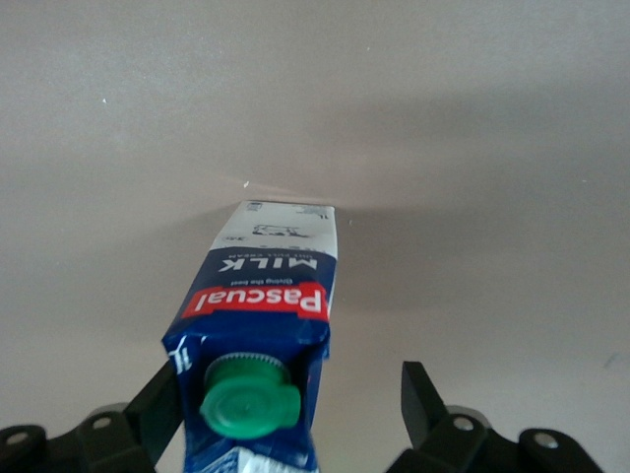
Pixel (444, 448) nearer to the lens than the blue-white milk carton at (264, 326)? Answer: Yep
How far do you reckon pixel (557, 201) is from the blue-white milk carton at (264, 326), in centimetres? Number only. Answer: 28.9
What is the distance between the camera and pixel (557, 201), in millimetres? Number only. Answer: 318
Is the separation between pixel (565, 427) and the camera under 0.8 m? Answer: Yep
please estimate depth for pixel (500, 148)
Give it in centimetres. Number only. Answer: 30.0
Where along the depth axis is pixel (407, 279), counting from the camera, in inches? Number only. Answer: 13.4
